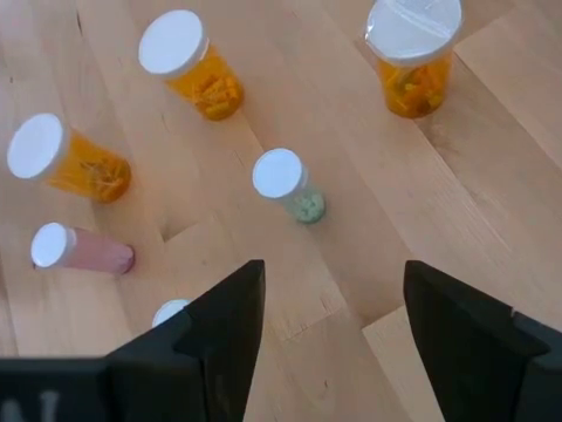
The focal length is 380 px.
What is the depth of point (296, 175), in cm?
18.4
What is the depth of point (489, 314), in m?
0.071
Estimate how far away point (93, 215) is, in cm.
29.4
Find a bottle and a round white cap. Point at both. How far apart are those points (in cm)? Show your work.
Bottle: pixel (282, 185), depth ≈ 18.6 cm
Round white cap: pixel (53, 242), depth ≈ 21.9 cm
Offset across the image ≈ 13.8 cm
Depth offset = 21.9 - 18.6 = 3.3 cm
Straight-line distance = sqrt(offset across the image^2 + depth offset^2) = sqrt(13.8^2 + 3.3^2) = 14.2 cm
